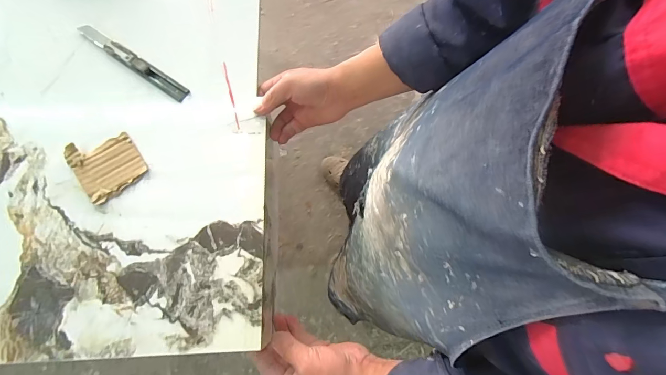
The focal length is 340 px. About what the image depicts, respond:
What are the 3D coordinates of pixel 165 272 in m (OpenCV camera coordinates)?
(-0.191, 0.097, 0.390)

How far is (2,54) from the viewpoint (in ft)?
1.530

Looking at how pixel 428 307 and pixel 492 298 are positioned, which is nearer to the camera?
pixel 492 298

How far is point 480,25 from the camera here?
13.87 inches

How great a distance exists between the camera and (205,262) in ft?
1.300

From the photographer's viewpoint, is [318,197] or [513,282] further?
[318,197]

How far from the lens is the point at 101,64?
1.522 feet

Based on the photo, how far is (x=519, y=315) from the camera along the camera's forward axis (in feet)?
0.771

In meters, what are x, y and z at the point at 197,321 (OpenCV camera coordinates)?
(-0.149, 0.147, 0.376)

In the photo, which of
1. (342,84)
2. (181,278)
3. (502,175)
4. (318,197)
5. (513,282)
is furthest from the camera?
(318,197)

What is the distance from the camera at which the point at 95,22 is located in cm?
48.9

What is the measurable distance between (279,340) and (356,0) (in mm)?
1774

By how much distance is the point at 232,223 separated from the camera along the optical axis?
413mm

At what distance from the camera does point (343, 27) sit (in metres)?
1.679

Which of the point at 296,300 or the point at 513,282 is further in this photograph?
the point at 296,300

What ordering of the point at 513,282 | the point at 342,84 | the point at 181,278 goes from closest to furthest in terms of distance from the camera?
1. the point at 513,282
2. the point at 181,278
3. the point at 342,84

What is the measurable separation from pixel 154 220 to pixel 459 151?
0.352 meters

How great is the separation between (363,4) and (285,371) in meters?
1.783

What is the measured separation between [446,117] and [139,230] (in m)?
0.361

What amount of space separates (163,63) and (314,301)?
963 millimetres

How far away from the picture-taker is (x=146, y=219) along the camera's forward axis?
0.408m

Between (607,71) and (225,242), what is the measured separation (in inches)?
14.70

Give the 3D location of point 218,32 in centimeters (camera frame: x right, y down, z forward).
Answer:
(-16.8, -22.8, 50.3)
